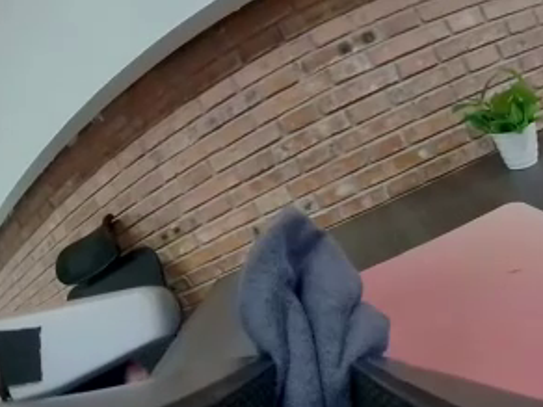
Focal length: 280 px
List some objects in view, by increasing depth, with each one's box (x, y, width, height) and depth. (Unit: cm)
1. green potted plant: [454, 71, 87, 98]; 53.9 cm
2. black office chair: [56, 216, 111, 85]; 81.5 cm

